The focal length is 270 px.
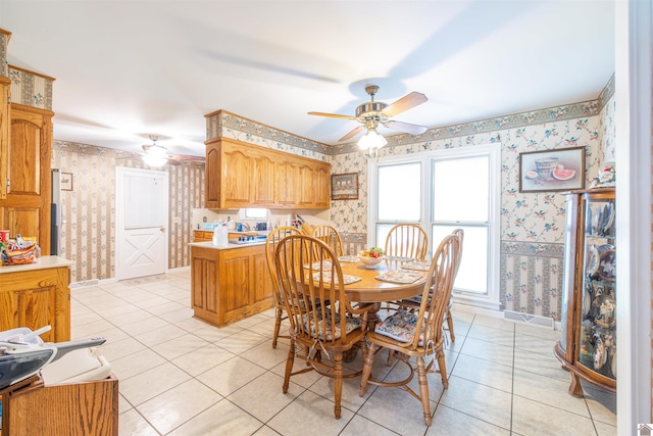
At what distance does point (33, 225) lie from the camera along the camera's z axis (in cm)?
232

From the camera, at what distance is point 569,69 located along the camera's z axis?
7.32 feet

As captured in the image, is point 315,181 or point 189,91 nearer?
point 189,91

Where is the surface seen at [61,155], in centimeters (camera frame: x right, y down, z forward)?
(-426, -100, 429)

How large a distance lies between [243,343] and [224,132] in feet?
7.77

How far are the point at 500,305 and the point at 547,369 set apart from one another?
116cm

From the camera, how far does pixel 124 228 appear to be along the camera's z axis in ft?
16.2

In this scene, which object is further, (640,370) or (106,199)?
(106,199)

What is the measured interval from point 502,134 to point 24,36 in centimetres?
450

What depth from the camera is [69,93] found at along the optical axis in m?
2.68

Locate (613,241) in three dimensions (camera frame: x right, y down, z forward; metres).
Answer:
(1.89, 0.15, 1.76)

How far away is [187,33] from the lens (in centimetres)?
180

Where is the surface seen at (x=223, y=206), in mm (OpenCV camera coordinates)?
(-1236, -135, 3217)

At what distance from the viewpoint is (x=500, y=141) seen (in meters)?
3.31

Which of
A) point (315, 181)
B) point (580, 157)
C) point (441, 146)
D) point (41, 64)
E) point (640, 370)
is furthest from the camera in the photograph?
point (315, 181)

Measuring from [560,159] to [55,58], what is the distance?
4842 millimetres

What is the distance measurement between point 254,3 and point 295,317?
194 centimetres

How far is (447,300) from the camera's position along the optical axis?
1688 millimetres

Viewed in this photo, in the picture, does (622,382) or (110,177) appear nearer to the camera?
(622,382)

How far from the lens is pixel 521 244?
3193 millimetres

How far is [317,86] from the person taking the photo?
2510 millimetres

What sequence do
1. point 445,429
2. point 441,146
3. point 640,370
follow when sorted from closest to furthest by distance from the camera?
point 640,370 → point 445,429 → point 441,146

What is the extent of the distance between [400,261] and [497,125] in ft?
7.26
